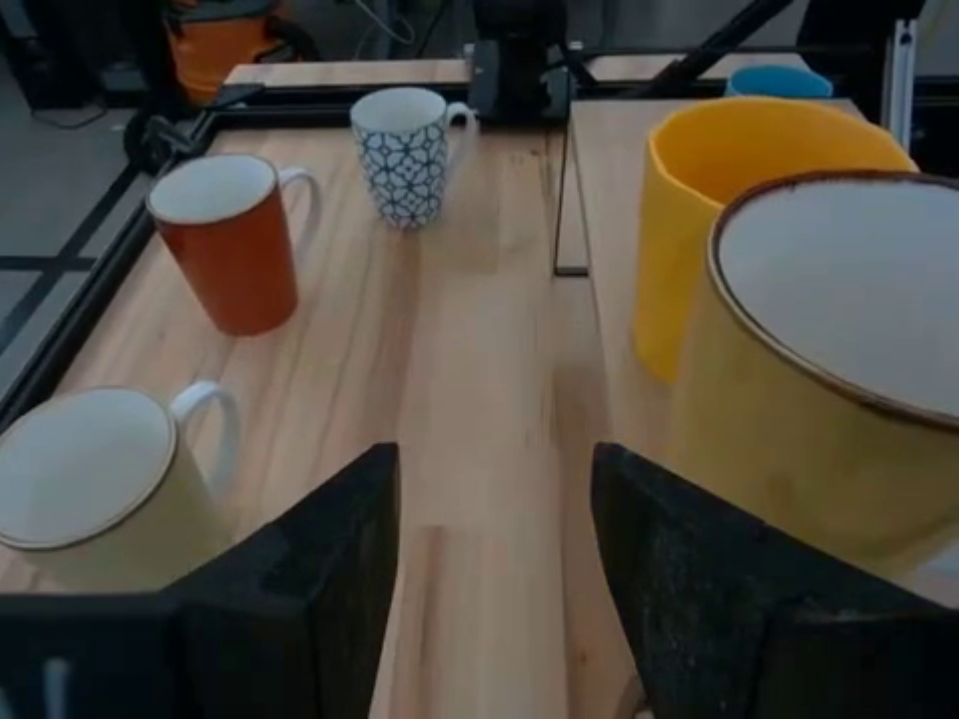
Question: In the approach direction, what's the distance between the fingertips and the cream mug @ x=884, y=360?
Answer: roughly 39 millimeters

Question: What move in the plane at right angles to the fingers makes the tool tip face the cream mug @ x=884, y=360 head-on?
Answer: 87 millimeters right, then 8 millimeters up

